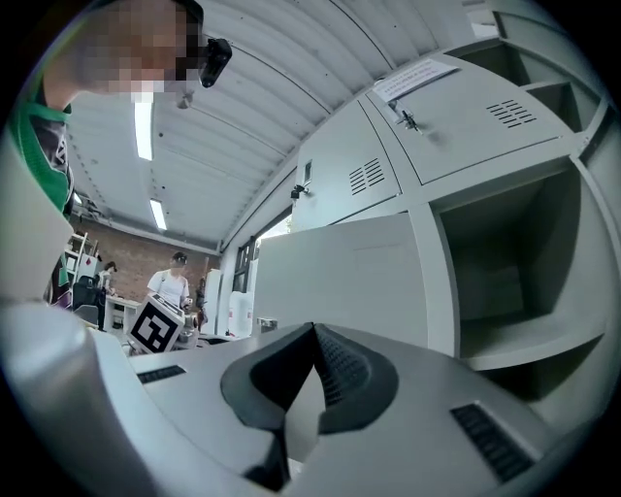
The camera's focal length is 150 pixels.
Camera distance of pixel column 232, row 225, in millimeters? 3262
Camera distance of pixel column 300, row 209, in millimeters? 396
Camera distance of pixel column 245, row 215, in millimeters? 2586
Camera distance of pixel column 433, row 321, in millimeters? 128
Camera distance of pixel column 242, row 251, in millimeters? 3681
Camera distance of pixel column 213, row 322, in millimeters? 2920
